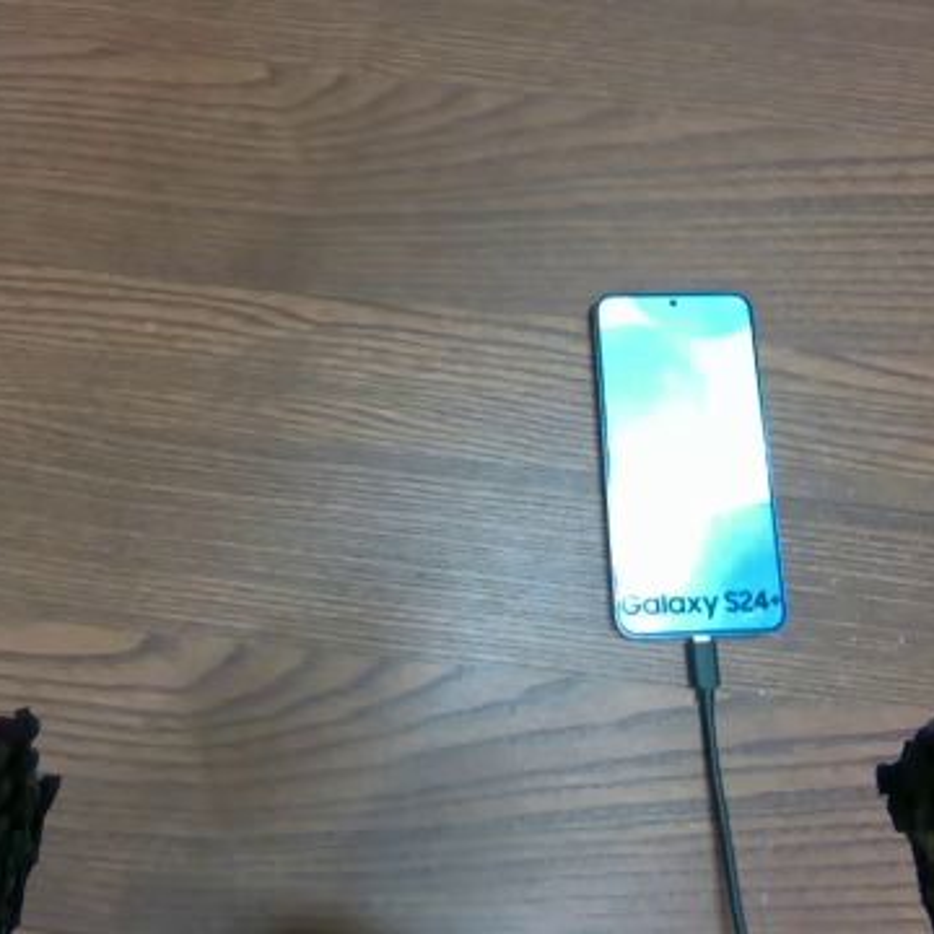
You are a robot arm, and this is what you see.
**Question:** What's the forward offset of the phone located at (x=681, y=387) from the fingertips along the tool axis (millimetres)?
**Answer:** 294 mm

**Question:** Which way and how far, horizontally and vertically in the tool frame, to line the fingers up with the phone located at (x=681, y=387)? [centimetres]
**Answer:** right by 10.9 cm, down by 6.4 cm

